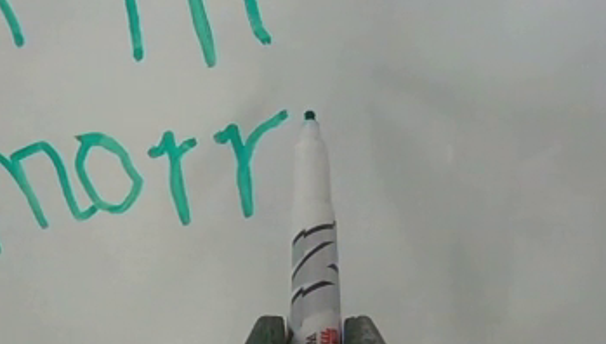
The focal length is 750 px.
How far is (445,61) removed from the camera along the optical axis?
0.207 m

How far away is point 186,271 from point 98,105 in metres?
0.064

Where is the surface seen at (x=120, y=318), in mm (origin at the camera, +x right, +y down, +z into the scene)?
(-66, 54, 272)

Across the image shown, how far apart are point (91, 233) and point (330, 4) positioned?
0.114m

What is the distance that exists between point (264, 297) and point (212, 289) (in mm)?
18

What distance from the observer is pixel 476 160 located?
0.220m

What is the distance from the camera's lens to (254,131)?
226 mm

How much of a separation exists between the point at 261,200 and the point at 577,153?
0.096 metres

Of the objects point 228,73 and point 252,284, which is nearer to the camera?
point 228,73

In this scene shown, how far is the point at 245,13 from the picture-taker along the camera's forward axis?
209 mm

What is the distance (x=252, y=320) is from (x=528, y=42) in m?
0.132

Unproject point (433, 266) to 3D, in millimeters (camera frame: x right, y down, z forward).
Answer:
(43, 31, 241)

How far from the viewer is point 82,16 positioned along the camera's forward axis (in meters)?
0.216

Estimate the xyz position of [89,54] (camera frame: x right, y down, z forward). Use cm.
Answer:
(-6.1, -3.3, 22.1)

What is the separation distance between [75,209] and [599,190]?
0.543ft

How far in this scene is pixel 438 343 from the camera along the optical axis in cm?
25.8

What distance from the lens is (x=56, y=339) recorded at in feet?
0.922

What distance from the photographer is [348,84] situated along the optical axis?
214 millimetres

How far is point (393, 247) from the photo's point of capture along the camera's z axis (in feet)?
0.786
